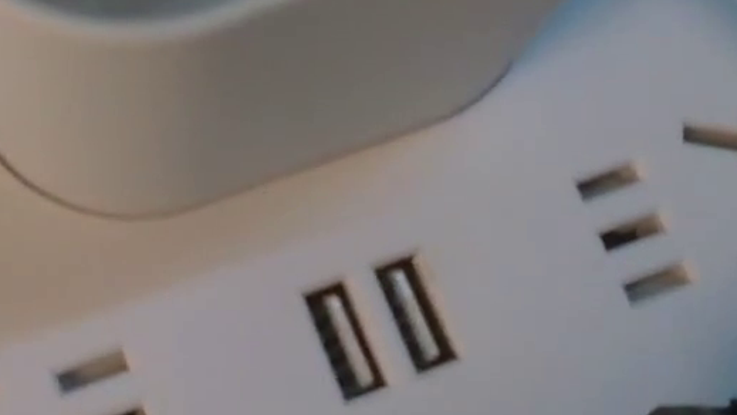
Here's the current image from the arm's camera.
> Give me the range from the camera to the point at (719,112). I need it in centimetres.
14.8 cm
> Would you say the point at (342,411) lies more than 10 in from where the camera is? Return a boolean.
false
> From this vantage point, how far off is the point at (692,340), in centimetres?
14.1 cm
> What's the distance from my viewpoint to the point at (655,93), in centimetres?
14.7 cm
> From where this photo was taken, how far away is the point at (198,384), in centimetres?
13.2 cm
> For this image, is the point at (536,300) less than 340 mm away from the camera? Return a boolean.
true
